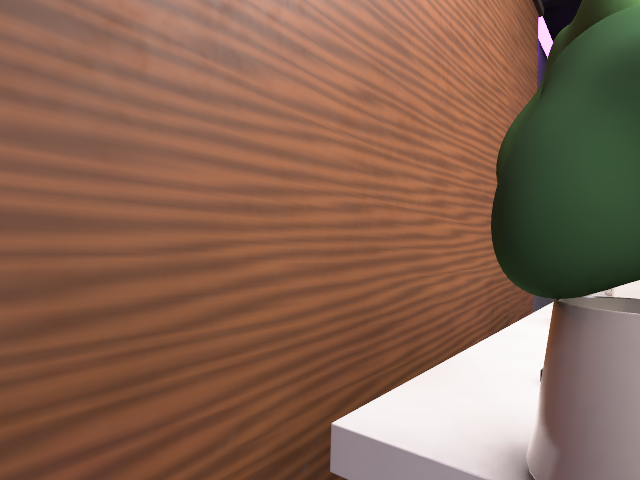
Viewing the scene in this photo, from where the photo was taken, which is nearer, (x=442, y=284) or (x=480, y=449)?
(x=480, y=449)

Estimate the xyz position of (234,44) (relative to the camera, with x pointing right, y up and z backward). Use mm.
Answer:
(-113, 258, -542)

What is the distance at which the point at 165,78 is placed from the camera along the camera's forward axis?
46.4cm

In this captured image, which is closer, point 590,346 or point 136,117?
point 590,346

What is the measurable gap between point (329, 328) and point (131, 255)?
0.381m

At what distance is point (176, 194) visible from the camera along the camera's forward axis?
0.477 m

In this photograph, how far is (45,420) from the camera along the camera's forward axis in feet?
1.227

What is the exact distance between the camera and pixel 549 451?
0.299 metres

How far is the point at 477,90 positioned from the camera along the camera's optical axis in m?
1.349

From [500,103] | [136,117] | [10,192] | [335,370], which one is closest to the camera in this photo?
[10,192]

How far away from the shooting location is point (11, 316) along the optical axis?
1.157 feet

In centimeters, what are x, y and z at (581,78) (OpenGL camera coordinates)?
(17.3, 10.7, -27.1)

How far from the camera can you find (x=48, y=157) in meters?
0.373

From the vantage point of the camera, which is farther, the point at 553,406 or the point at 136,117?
the point at 136,117

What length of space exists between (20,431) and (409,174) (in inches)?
32.54

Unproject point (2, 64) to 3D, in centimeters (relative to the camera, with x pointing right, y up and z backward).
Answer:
(-26.7, 14.8, -34.5)

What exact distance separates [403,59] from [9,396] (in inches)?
35.87

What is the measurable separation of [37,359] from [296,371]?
36.8cm

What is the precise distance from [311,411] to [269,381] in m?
0.125

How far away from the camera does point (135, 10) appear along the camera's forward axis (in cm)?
43.6

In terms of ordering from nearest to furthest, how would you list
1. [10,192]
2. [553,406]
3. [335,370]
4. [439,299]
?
[553,406]
[10,192]
[335,370]
[439,299]

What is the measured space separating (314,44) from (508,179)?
1.621ft

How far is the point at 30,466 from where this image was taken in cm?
36.5
